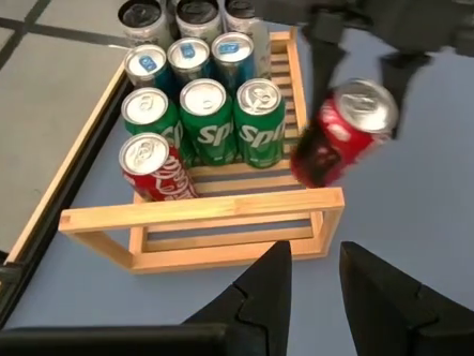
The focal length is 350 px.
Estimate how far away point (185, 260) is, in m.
0.432
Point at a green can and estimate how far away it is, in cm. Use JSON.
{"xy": [260, 102], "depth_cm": 41.0}
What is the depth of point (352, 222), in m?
0.481
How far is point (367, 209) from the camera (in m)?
0.489
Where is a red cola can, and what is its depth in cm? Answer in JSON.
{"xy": [352, 127], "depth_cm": 28.5}
